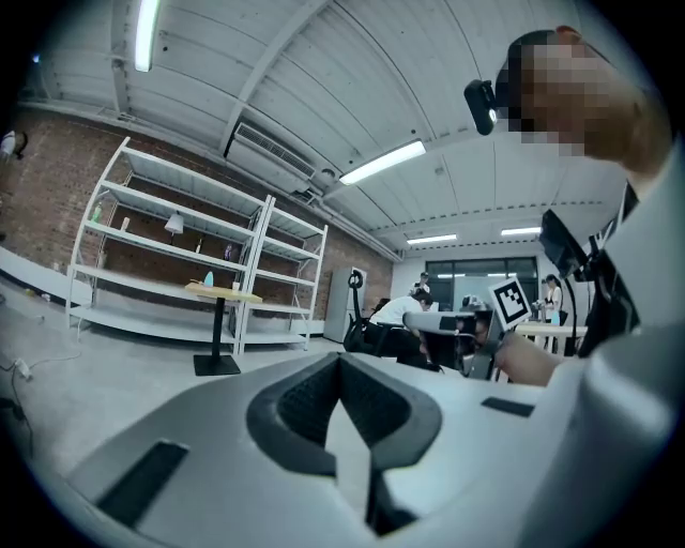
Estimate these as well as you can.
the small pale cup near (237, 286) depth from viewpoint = 1.43 m.
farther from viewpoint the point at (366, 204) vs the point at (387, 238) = The point at (387, 238).
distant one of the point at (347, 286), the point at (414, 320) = The point at (347, 286).
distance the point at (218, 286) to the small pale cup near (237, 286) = 0.89 m.
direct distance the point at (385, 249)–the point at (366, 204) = 1.74 m.
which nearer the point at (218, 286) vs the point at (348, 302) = The point at (218, 286).
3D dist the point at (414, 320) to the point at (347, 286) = 2.95 m.
